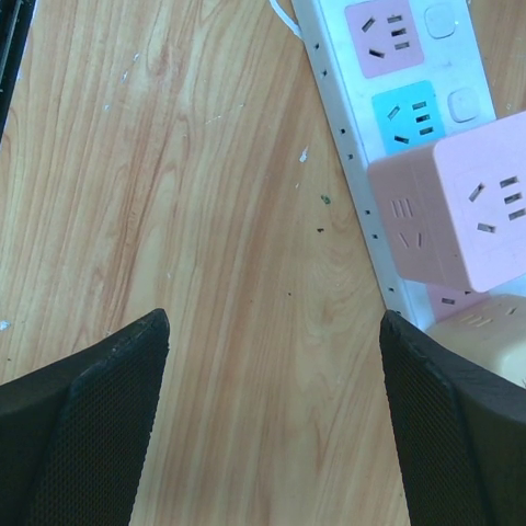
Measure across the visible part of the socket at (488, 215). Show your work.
Real span ≈ 5.8 cm
Edges: (461, 133), (509, 280)
Apparent span = √((509 − 461)² + (280 − 133)²) = 155 px
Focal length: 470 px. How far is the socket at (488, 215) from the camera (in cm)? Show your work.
Distance from the camera = focal length × real span ÷ apparent span = 470 × 5.8 ÷ 155 = 17.6 cm
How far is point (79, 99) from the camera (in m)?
0.217
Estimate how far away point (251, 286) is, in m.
0.242
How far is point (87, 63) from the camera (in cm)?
21.7
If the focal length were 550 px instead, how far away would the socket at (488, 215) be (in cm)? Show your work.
Distance from the camera = focal length × real span ÷ apparent span = 550 × 5.8 ÷ 155 = 20.6 cm
